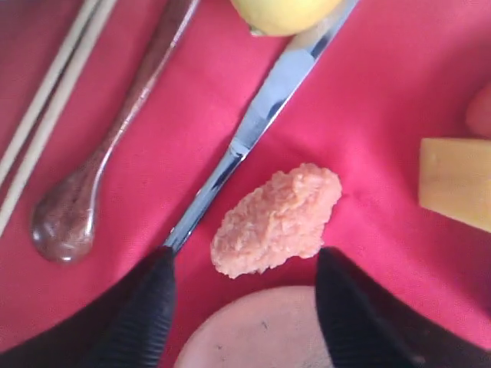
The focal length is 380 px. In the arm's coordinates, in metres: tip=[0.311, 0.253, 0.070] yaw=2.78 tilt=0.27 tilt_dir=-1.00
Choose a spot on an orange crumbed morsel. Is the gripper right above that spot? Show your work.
Orange crumbed morsel: pixel (275, 225)
Spot straight below the gripper: (272, 218)
Gap right in the picture ≈ 0.001 m
Gap up in the picture ≈ -0.004 m
Picture right, in the arm's axes = (cos(yaw), sin(yaw)) = (cos(2.78), sin(2.78)) = (-0.935, 0.354)
Picture up, in the arm's axes = (-sin(yaw), cos(yaw)) = (-0.354, -0.935)
Move = gap right × picture right + gap up × picture up = 0.001 × (-0.935, 0.354) + (-0.004) × (-0.354, -0.935) = (0.000, 0.004) m
Goal = tip + move = (0.311, 0.253) + (0.000, 0.004) = (0.311, 0.257) m
Distance to move = √(0.000² + 0.004²) = 0.004 m
Lined up (within 0.02 m)? 0.004 < 0.02, so yes
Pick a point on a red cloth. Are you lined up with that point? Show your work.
Red cloth: pixel (394, 82)
Spot straight below the gripper: (272, 218)
Gap right in the picture ≈ 0.052 m
Gap up in the picture ≈ 0.063 m
Picture right, in the arm's axes = (cos(yaw), sin(yaw)) = (cos(2.78), sin(2.78)) = (-0.935, 0.354)
Picture up, in the arm's axes = (-sin(yaw), cos(yaw)) = (-0.354, -0.935)
Move = gap right × picture right + gap up × picture up = 0.052 × (-0.935, 0.354) + 0.063 × (-0.354, -0.935) = (-0.071, -0.040) m
Goal = tip + move = (0.311, 0.253) + (-0.071, -0.040) = (0.240, 0.213) m
Distance to move = √((-0.071)² + (-0.040)²) = 0.081 m
Lined up (within 0.02 m)? 0.081 ≥ 0.02, so no
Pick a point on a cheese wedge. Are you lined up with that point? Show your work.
Cheese wedge: pixel (454, 165)
Spot straight below the gripper: (272, 218)
Gap right in the picture ≈ 0.074 m
Gap up in the picture ≈ 0.029 m
Picture right, in the arm's axes = (cos(yaw), sin(yaw)) = (cos(2.78), sin(2.78)) = (-0.935, 0.354)
Picture up, in the arm's axes = (-sin(yaw), cos(yaw)) = (-0.354, -0.935)
Move = gap right × picture right + gap up × picture up = 0.074 × (-0.935, 0.354) + 0.029 × (-0.354, -0.935) = (-0.079, -0.001) m
Goal = tip + move = (0.311, 0.253) + (-0.079, -0.001) = (0.232, 0.252) m
Distance to move = √((-0.079)² + (-0.001)²) = 0.079 m
Lined up (within 0.02 m)? 0.079 ≥ 0.02, so no
